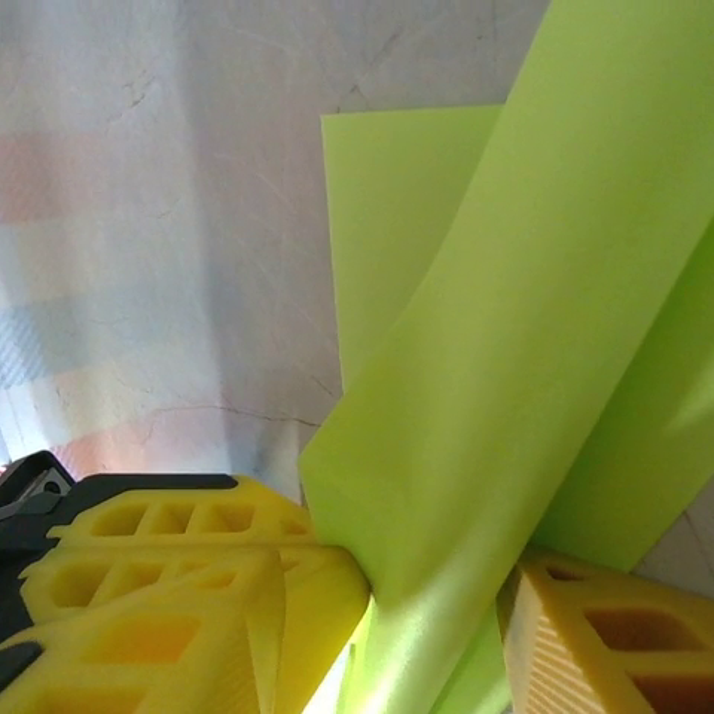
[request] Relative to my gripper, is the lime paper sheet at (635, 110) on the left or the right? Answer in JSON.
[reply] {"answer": "right"}
